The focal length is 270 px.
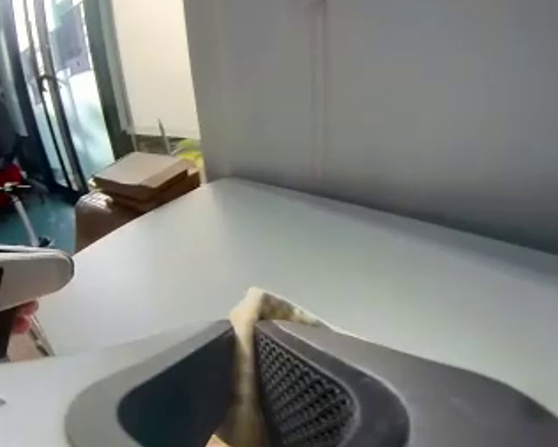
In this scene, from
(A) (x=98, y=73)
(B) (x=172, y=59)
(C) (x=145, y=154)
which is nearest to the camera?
(C) (x=145, y=154)

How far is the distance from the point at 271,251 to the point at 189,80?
916 millimetres

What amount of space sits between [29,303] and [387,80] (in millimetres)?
649

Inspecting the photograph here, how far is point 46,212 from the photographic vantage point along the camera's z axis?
5.902 ft

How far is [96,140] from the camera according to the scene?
1479mm

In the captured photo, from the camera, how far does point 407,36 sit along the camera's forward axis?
434 mm

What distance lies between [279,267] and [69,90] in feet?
6.39

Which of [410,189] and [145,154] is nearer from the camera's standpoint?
[410,189]

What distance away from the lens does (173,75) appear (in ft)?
3.34

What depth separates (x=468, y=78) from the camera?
42.8cm

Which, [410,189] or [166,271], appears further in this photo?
[410,189]

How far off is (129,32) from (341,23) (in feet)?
3.73

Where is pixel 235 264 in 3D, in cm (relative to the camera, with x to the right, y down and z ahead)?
(-7.4, 7.1, 45.9)

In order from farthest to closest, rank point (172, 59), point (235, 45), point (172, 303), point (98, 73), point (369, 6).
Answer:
point (98, 73), point (172, 59), point (235, 45), point (369, 6), point (172, 303)

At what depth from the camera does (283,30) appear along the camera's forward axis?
52.0cm

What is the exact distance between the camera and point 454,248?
464 millimetres

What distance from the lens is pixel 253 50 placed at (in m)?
0.57

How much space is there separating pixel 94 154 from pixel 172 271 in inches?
65.95

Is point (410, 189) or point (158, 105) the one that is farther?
point (158, 105)

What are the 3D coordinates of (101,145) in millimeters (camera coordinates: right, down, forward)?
(-1168, -497, 1480)

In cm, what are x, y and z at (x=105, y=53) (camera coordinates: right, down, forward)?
(-94.0, -91.6, 109.4)

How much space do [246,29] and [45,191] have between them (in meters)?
2.72

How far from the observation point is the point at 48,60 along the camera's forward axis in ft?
4.19
